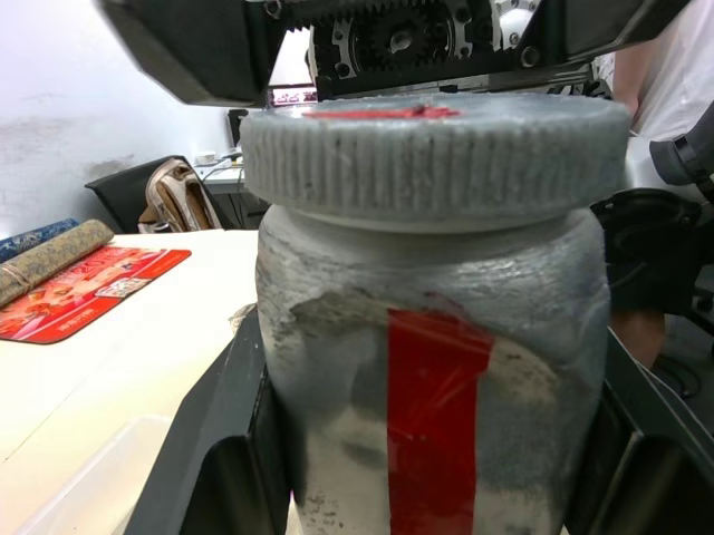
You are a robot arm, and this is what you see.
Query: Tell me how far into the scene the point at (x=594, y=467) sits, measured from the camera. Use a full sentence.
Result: The estimated depth of the point at (x=594, y=467) from the camera is 2.5 in.
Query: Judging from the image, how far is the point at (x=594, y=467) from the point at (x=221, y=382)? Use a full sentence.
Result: The distance separating the point at (x=594, y=467) and the point at (x=221, y=382) is roughly 2.2 in.
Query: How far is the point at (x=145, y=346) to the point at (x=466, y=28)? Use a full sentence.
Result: The distance of the point at (x=145, y=346) from the point at (x=466, y=28) is about 18.0 in.
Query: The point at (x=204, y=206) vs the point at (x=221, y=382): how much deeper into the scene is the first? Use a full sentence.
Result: The point at (x=204, y=206) is more remote from the camera than the point at (x=221, y=382) by 48.4 in.
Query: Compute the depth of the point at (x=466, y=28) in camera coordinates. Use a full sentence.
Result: In this image, the depth of the point at (x=466, y=28) is roughly 4.5 in.
